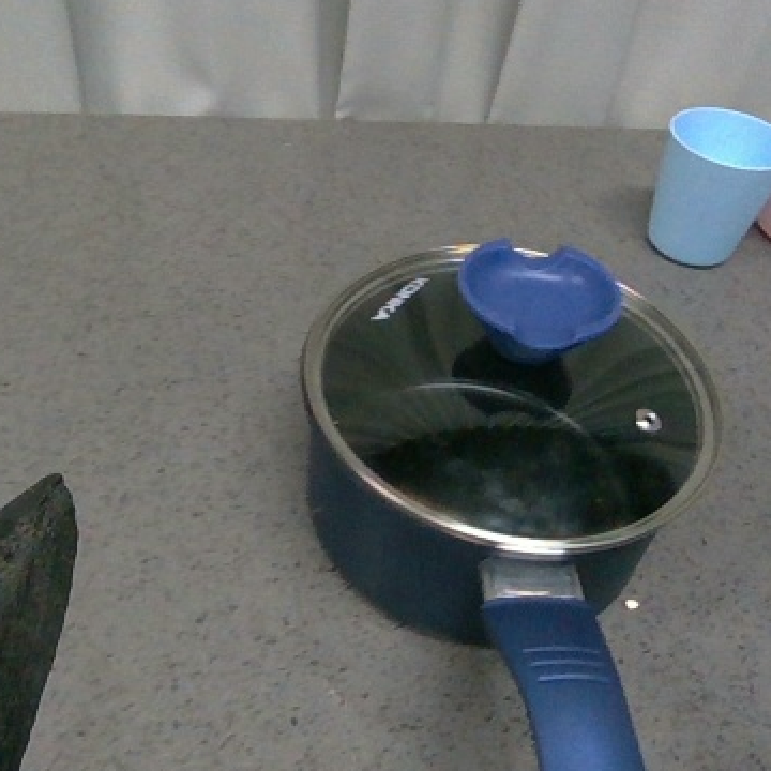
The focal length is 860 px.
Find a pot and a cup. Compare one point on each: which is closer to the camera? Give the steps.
Pot: at (429, 523), depth: about 29.6 cm
Cup: at (716, 210), depth: about 53.2 cm
Compare the depths: 29.6 < 53.2
Closer: pot
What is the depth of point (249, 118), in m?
0.676
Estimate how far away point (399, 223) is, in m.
0.583
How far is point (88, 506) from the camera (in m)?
0.391
